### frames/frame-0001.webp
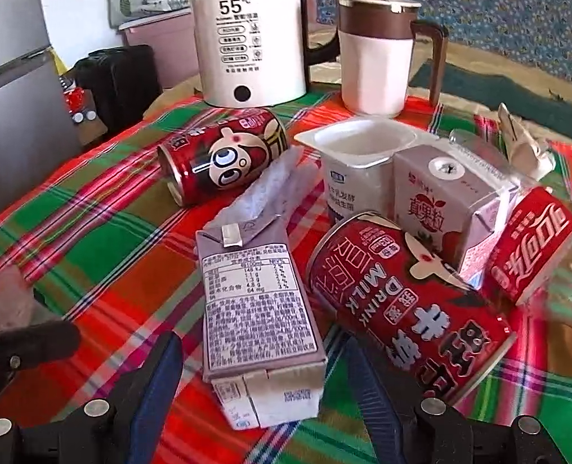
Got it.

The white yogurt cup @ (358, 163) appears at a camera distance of 152 millimeters.
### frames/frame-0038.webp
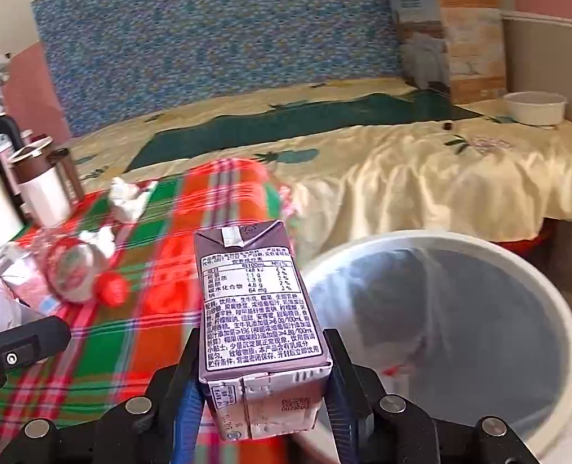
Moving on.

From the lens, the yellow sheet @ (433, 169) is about 637 millimeters away.
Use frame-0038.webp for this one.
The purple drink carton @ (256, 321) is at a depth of 102 millimeters.
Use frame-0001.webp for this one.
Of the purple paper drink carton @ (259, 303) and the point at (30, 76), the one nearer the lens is the purple paper drink carton @ (259, 303).
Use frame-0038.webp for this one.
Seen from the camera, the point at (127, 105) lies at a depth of 1460 millimeters.
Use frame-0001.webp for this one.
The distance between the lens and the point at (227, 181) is 233 millimeters.
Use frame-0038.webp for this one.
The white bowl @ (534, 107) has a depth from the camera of 802 millimeters.
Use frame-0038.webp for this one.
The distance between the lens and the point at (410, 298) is 338 millimeters.
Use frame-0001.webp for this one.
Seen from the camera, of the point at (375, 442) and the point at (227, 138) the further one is the point at (227, 138).
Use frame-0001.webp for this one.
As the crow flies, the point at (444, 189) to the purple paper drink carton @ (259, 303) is 84 millimeters.
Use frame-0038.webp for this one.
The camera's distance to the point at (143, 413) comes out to 69 millimeters.
